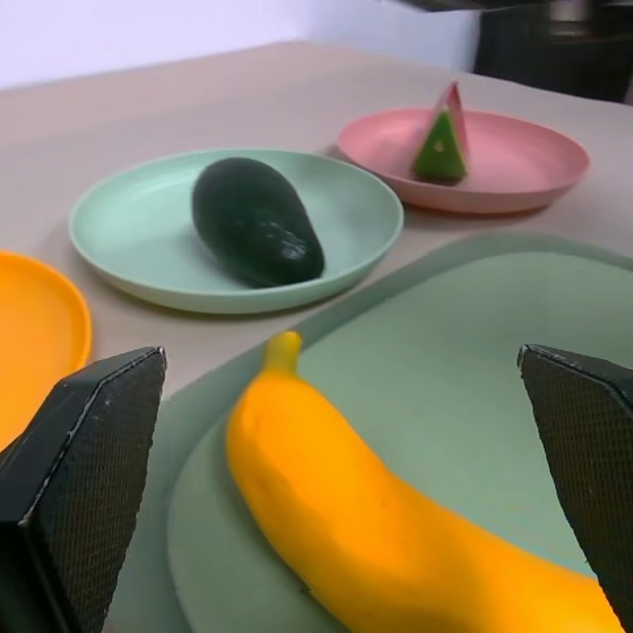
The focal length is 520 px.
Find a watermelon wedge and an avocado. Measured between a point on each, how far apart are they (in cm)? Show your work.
Watermelon wedge: pixel (442, 154), depth ≈ 35.7 cm
Avocado: pixel (253, 227), depth ≈ 26.2 cm
Offset in the image plane ≈ 13.9 cm
Depth offset = 35.7 − 26.2 = 9.5 cm
Total distance = √(offset in the image plane² + depth offset²) = √(13.9² + 9.5²) = 16.8 cm
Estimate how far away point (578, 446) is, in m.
0.08
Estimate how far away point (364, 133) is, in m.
0.43
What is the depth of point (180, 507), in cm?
16.1
